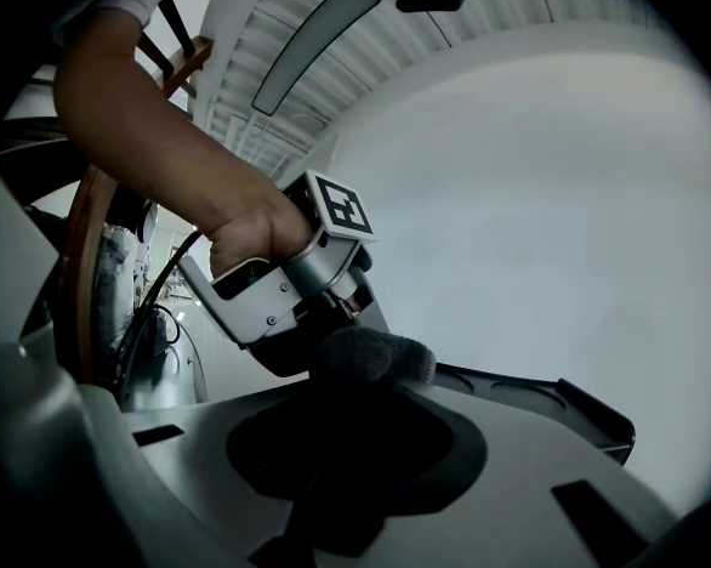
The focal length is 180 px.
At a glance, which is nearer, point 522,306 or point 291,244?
point 291,244

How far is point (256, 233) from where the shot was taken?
10.9 cm

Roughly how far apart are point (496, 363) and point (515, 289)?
18.5 centimetres

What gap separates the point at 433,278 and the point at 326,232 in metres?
0.483

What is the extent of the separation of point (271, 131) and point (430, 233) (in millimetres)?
1944

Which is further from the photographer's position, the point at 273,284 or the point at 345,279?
the point at 345,279

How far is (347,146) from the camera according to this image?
1097 millimetres

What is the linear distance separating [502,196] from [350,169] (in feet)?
2.822

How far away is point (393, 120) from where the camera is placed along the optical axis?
81.4 cm

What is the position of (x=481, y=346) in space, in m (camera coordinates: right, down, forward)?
(0.316, 0.156, 0.393)

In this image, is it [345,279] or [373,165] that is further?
[373,165]

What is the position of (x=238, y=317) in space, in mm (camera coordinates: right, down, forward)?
(-70, 20, 97)

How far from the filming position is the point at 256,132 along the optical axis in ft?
4.698

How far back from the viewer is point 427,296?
53.2cm

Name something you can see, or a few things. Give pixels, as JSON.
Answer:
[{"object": "dark grey cloth", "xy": [373, 355]}]

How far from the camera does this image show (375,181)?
0.815 meters

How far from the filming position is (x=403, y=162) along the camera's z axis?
0.709 m

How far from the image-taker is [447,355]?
1.478 ft
